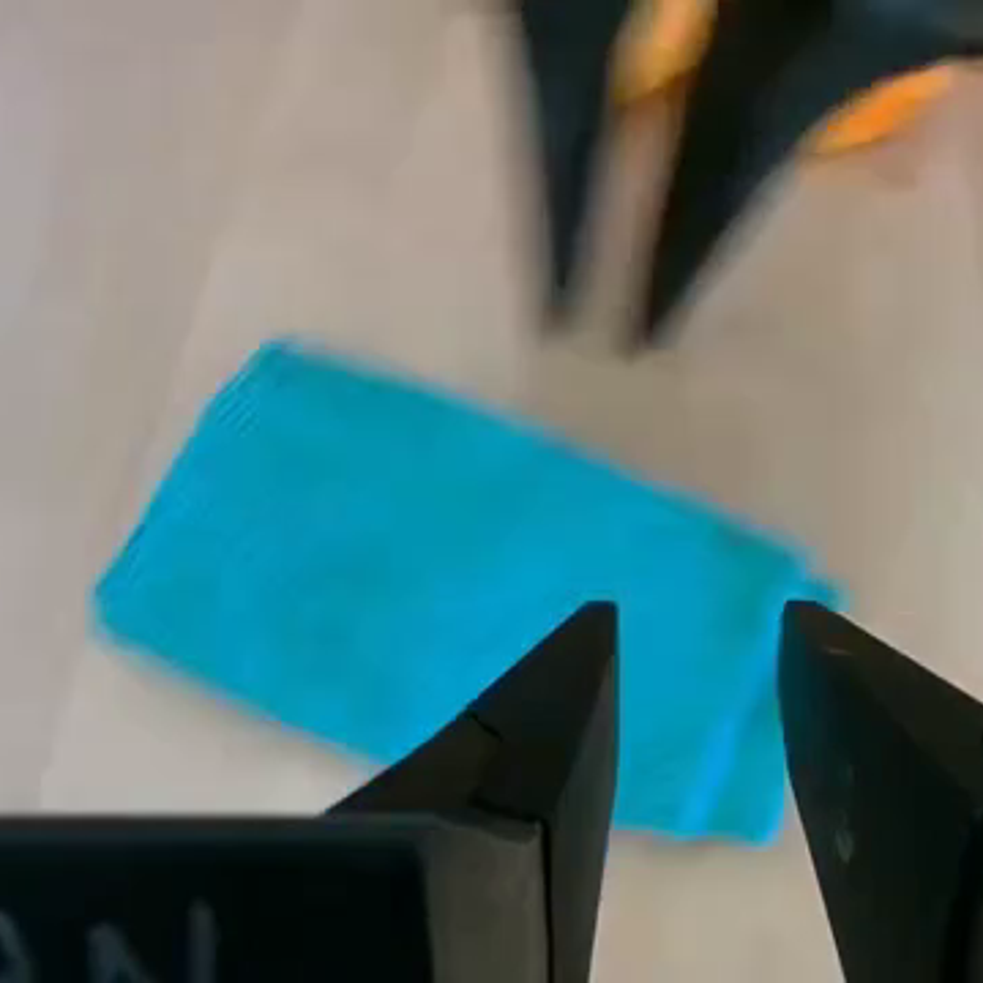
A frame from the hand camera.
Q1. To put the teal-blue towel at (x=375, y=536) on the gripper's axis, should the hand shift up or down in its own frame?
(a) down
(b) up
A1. a

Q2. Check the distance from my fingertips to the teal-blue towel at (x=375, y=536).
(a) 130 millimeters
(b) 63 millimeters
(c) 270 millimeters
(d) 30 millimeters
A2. a

